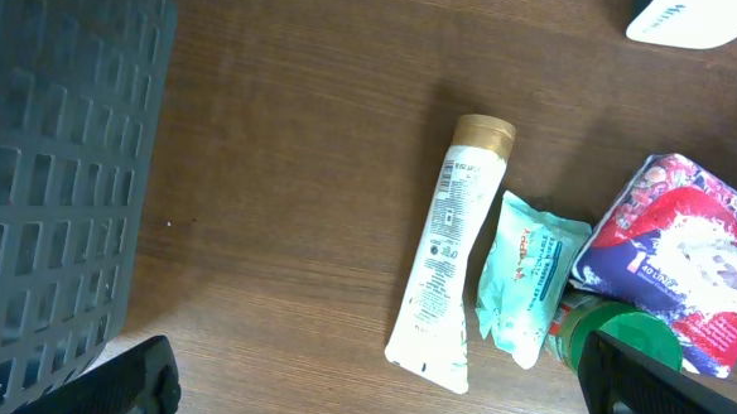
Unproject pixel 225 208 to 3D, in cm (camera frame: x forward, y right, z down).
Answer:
(36.2, -12.5, 0.2)

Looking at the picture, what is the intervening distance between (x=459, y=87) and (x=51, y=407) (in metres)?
0.351

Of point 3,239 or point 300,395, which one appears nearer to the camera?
point 3,239

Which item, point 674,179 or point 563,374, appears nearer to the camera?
point 674,179

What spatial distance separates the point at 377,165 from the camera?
1.184ft

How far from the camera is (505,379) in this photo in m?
0.353

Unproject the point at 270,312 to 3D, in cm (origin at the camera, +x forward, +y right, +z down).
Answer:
(35.8, -8.5, 9.2)

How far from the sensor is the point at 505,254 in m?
0.328

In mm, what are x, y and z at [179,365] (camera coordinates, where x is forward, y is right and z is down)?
(358, -164, 138)

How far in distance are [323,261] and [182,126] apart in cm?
17.2

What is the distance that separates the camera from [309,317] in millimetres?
358

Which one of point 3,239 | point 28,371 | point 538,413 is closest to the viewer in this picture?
point 3,239

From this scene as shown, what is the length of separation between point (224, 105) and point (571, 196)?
1.040 ft

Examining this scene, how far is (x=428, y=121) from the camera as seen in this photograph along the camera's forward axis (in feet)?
1.186

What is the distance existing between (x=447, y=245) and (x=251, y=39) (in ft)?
0.811

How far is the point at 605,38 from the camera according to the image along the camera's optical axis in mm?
361

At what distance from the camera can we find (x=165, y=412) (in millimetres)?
95

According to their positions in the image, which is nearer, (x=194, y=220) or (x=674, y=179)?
(x=674, y=179)

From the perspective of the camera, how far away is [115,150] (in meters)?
0.290

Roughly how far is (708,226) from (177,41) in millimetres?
457

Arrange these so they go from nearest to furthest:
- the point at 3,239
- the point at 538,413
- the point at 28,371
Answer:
the point at 3,239 → the point at 28,371 → the point at 538,413

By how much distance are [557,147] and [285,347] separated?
297 mm

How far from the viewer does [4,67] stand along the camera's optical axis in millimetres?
181
